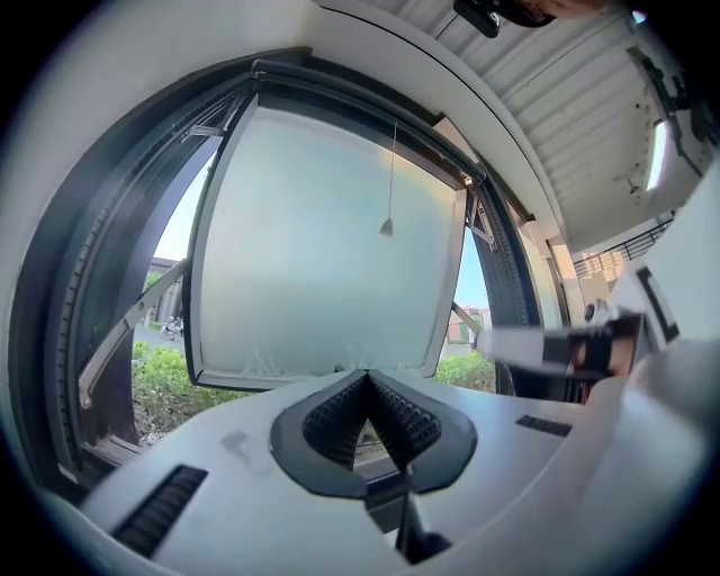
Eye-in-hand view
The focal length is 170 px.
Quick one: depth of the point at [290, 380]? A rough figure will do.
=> Roughly 41 centimeters.
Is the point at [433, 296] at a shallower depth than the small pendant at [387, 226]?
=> No.
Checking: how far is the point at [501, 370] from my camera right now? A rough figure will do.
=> Roughly 39 centimeters.
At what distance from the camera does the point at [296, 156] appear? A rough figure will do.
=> Roughly 36 centimeters.
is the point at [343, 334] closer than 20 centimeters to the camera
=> No.
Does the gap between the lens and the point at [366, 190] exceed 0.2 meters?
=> Yes.
